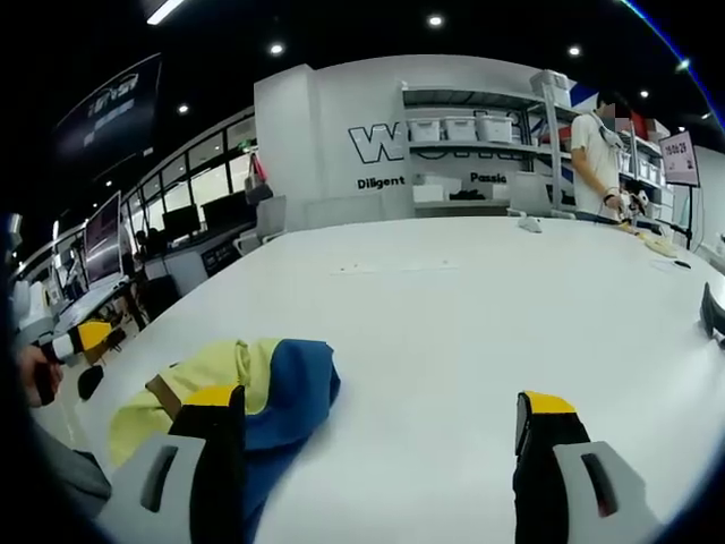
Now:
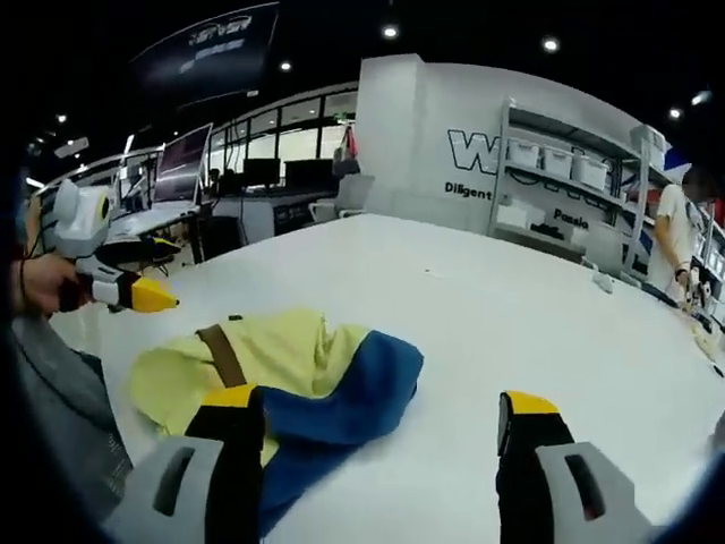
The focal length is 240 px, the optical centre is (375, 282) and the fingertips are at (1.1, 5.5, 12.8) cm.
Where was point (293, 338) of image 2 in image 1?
[217, 366]
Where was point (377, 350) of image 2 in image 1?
[288, 356]
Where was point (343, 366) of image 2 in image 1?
[266, 378]
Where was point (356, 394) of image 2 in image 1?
[279, 400]
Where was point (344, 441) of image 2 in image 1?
[283, 442]
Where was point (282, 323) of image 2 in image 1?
[206, 357]
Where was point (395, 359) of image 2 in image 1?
[305, 359]
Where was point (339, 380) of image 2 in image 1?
[267, 391]
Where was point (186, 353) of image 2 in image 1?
[140, 405]
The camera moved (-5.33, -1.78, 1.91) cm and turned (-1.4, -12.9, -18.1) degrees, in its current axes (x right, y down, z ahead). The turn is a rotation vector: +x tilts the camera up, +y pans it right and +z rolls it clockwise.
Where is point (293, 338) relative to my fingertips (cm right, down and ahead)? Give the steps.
Same point in image 1: (217, 366)
Lens distortion: too large to triangulate
Depth by eye ≈ 20.2 cm
Right of the camera ≈ -7.3 cm
Down from the camera ≈ 5.0 cm
From the fingertips = (right, down, depth) − fingertips = (-7.3, 5.0, 20.2) − (1.1, 5.5, 12.8) = (-8.4, -0.5, 7.4) cm
Would closing now pinch that exact spot? no
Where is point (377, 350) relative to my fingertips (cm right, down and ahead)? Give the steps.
Same point in image 1: (288, 356)
Lens distortion: too large to triangulate
Depth by eye ≈ 21.2 cm
Right of the camera ≈ 0.2 cm
Down from the camera ≈ 6.2 cm
From the fingertips = (right, down, depth) − fingertips = (0.2, 6.2, 21.2) − (1.1, 5.5, 12.8) = (-0.9, 0.7, 8.4) cm
Would closing now pinch that exact spot? no
